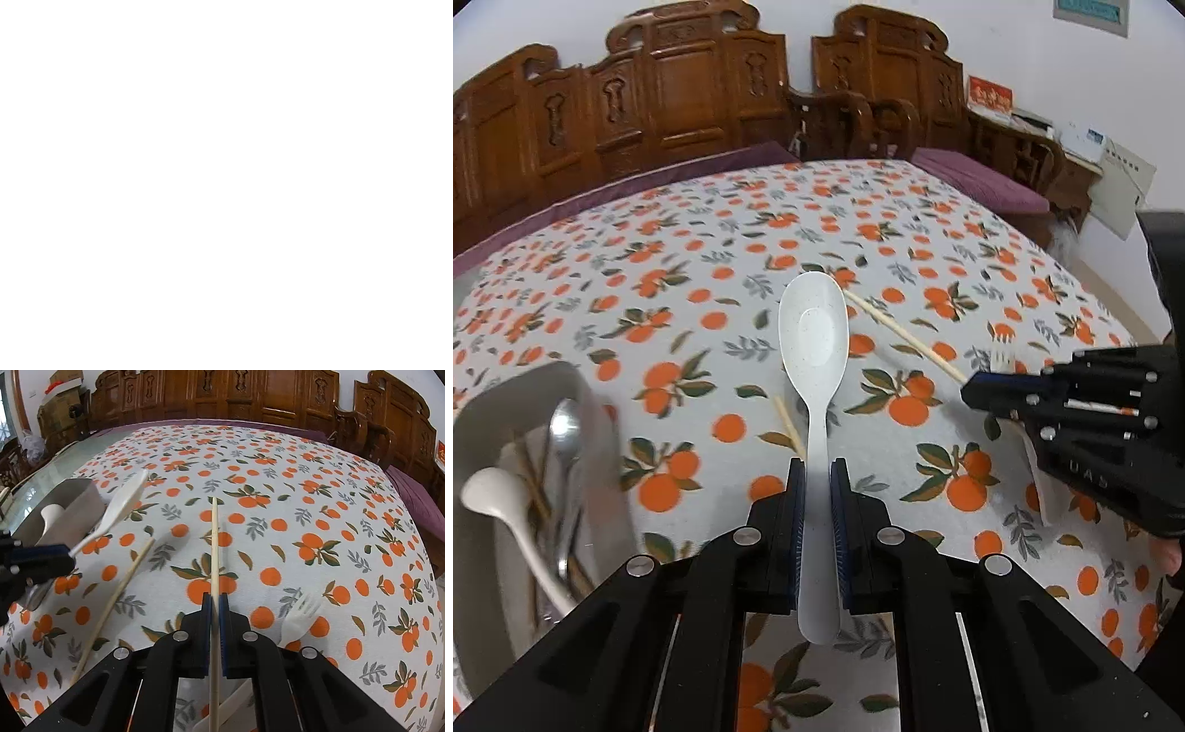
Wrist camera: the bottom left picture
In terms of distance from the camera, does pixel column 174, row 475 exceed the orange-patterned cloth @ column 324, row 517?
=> yes
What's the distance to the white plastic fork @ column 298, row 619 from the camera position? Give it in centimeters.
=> The depth is 15.1 cm.
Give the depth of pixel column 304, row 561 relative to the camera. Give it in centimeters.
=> Looks like 19.0 cm.
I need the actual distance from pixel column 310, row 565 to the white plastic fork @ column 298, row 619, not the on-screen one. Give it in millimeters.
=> About 63 mm, straight-line.
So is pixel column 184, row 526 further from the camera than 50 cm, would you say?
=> no
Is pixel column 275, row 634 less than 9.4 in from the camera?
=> yes
